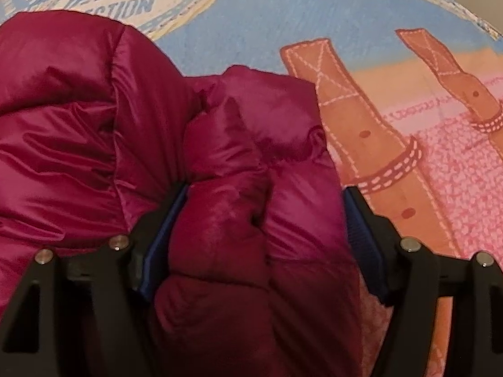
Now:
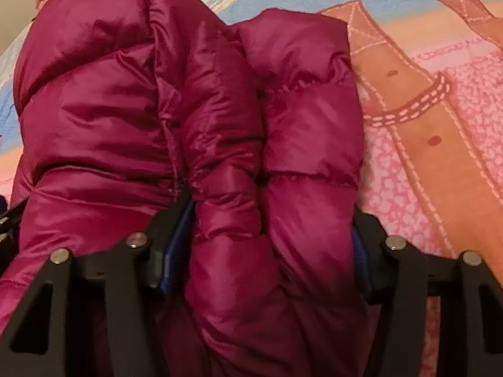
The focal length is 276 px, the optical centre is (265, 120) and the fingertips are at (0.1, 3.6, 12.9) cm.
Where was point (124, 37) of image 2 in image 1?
[81, 90]
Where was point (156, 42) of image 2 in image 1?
[117, 105]
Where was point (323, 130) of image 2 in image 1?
[305, 213]
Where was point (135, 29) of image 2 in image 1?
[94, 84]
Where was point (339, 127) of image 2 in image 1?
[322, 211]
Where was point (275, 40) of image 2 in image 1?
[245, 106]
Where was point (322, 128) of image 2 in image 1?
[304, 211]
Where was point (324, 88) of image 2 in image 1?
[301, 166]
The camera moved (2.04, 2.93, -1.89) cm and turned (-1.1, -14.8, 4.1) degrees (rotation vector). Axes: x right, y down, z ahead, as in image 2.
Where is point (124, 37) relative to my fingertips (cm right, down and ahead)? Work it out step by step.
Same point in image 1: (81, 90)
Lens distortion: too large to triangulate
Depth ≈ 11.2 cm
Right of the camera ≈ -6.6 cm
Down from the camera ≈ -3.8 cm
Offset = (right, down, depth) - fingertips = (-6.6, -3.8, 11.2) - (0.1, 3.6, 12.9) = (-6.7, -7.4, -1.7) cm
Would the fingertips close on that exact spot? no
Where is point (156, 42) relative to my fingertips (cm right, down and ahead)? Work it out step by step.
Same point in image 1: (117, 105)
Lens distortion: too large to triangulate
Depth ≈ 11.5 cm
Right of the camera ≈ -5.0 cm
Down from the camera ≈ -3.5 cm
Offset = (right, down, depth) - fingertips = (-5.0, -3.5, 11.5) - (0.1, 3.6, 12.9) = (-5.1, -7.1, -1.4) cm
Would the fingertips close on that exact spot? no
